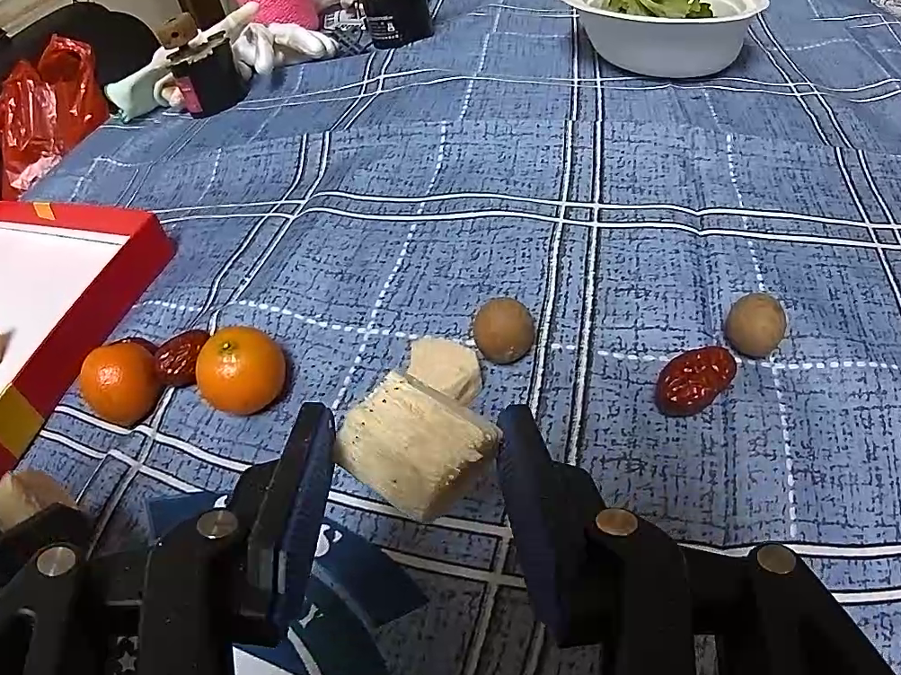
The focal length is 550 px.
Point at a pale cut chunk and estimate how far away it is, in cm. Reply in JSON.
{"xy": [409, 442], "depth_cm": 10.6}
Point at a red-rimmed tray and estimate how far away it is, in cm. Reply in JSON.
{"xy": [55, 272], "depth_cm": 29.8}
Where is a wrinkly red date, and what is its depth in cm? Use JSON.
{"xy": [693, 378], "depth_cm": 15.3}
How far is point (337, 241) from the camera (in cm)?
25.9
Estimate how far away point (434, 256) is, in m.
0.242
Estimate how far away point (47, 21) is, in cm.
111.6
